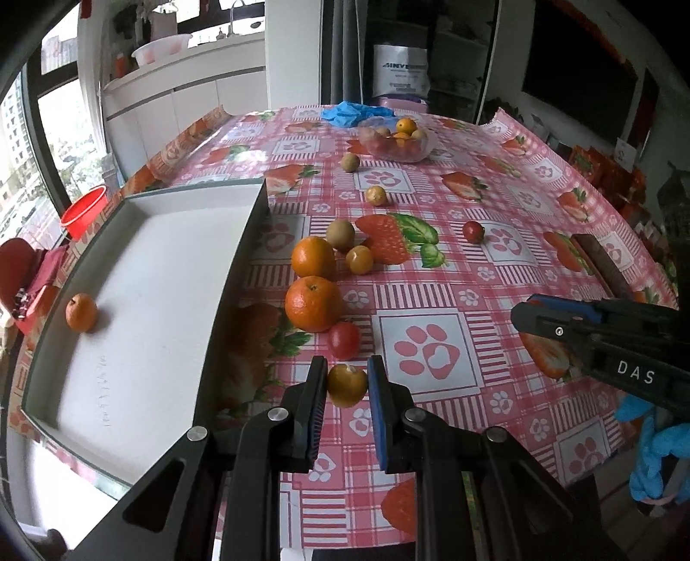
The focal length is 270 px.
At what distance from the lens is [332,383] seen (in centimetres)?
11.2

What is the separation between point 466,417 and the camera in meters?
0.153

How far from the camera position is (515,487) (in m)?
0.044

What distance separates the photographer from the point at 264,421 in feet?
0.244

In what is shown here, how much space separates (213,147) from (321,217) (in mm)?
350

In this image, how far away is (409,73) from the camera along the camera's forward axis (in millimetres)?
995

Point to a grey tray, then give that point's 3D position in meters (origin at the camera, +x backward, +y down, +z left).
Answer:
(142, 297), at (-0.193, 0.002, 0.190)

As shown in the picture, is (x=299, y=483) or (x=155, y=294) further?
(x=155, y=294)

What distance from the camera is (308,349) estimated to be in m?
0.181

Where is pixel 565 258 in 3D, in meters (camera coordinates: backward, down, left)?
(-0.262, -0.048, -0.286)

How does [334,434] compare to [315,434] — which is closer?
[315,434]

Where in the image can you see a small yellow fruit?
[359, 260]

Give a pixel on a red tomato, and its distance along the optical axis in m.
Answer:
(343,340), 0.167 m

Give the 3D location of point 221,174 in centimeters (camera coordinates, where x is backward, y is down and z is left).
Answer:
(-34.0, -18.1, 19.0)

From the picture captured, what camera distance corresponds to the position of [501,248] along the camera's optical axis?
25.8 cm

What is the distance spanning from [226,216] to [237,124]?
16.95 inches

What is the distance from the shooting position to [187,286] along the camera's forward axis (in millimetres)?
205

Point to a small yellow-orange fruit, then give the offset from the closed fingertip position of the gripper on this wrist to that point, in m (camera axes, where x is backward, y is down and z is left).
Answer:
(347, 385), offset (0.019, 0.004, 0.000)

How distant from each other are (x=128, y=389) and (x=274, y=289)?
148 millimetres

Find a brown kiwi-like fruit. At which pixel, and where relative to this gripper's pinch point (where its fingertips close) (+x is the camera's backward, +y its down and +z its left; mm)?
[340,234], offset (-96, -87, 6)

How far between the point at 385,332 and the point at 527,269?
182 millimetres

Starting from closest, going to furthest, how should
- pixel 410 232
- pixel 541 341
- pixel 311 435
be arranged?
pixel 311 435
pixel 541 341
pixel 410 232
